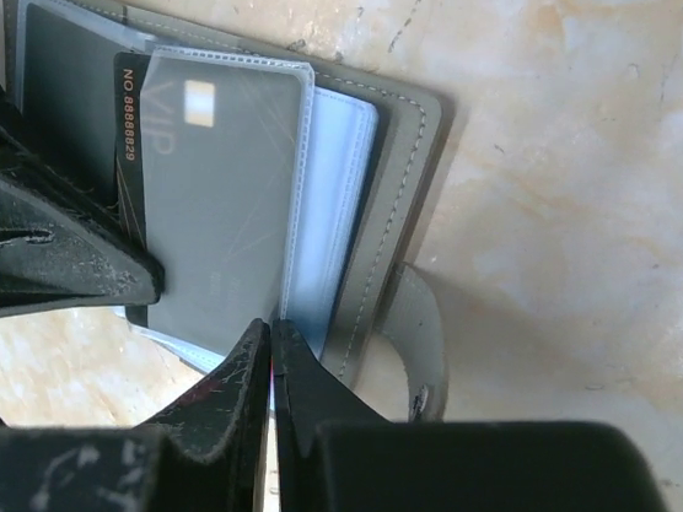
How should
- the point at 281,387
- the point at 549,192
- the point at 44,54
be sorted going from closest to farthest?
1. the point at 281,387
2. the point at 549,192
3. the point at 44,54

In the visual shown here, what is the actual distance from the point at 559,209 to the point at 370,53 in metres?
0.057

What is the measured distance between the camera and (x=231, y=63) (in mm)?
136

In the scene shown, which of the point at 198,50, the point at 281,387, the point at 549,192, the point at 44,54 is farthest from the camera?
the point at 44,54

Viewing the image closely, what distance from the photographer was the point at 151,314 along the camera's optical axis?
6.63 inches

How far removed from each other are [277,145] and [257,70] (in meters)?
0.019

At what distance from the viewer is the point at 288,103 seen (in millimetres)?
134

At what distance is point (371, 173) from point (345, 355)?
51 mm

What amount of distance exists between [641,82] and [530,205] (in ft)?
0.102

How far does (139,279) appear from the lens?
156 mm

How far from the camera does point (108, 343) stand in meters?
0.196

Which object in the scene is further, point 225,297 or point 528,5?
point 225,297

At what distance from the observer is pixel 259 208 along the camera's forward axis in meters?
0.145

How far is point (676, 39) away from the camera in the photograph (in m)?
0.105

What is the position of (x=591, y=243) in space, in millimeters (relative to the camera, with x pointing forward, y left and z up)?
(118, -53, 3)

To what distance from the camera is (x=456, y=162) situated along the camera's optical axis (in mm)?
127

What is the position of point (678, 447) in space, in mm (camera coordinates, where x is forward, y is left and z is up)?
(119, -71, -41)

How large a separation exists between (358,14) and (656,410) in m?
0.112

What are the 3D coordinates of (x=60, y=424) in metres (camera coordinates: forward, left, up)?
(0.226, 0.126, -0.076)

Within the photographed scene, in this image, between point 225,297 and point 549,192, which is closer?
point 549,192

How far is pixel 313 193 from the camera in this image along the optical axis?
0.138 metres

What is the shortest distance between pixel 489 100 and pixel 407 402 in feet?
0.262

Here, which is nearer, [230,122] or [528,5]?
[528,5]
